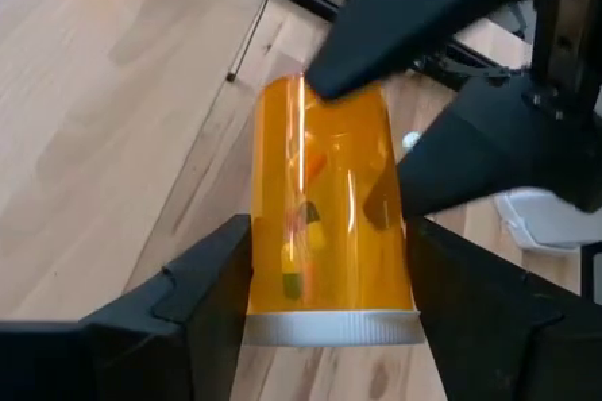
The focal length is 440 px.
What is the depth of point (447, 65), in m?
0.611
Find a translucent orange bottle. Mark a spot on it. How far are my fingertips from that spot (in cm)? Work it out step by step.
Where the fingertips would meet: at (337, 238), depth ≈ 11.0 cm
Translucent orange bottle: at (331, 286), depth ≈ 9.3 cm
Forward = object depth - fingertip depth = 9.3 - 11.0 = -1.7 cm
Right of the fingertips ≈ -0.3 cm
Down from the fingertips ≈ 0.7 cm
Straight-line distance = √(forward² + right² + down²) = √((-1.7)² + (-0.3)² + 0.7²) = 1.9 cm
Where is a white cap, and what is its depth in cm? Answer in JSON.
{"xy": [331, 327], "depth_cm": 8.9}
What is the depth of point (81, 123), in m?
0.282
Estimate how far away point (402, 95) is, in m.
0.592
